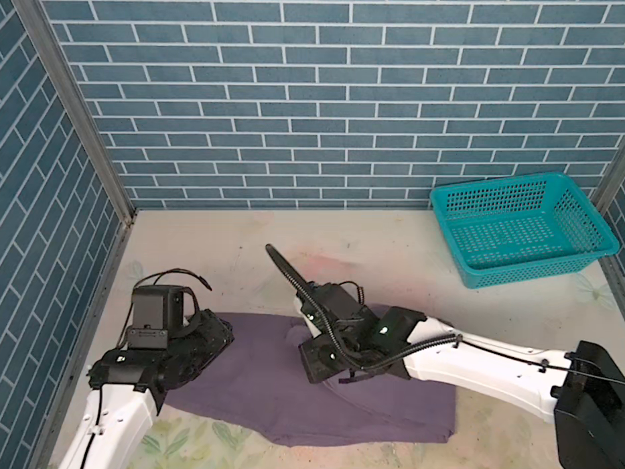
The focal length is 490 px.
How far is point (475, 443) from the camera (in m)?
0.873
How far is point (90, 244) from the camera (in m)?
1.111
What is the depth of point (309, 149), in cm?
112.9
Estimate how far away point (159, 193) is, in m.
1.231
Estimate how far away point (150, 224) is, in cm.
121.4
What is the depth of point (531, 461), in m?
0.858
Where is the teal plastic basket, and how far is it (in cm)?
(502, 230), 119.9 cm
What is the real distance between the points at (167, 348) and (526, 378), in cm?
42.3
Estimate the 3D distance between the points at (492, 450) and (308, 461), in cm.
32.5
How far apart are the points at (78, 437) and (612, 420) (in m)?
0.538
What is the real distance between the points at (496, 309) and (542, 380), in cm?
60.8
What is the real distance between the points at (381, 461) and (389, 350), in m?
0.351
